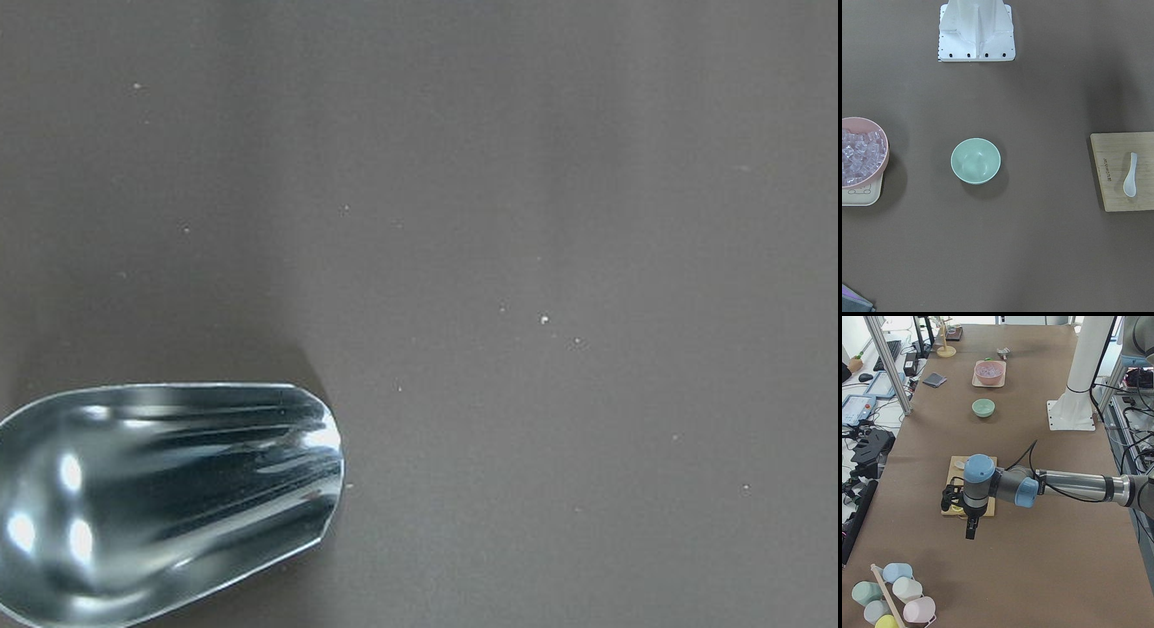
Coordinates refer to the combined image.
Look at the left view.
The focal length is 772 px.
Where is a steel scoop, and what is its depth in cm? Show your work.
Position in the image: (149, 500)
Endpoints: (133, 385), (166, 612)
Size in pixels = √((166 - 133)² + (612 - 385)²) = 229 px
Physical size ≈ 9.3 cm
Distance from the camera = focal length · physical size / size in pixels = 772 · 9.3 / 229 = 31.4 cm
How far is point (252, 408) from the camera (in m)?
0.322
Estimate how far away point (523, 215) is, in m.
0.334
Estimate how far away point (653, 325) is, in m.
0.340
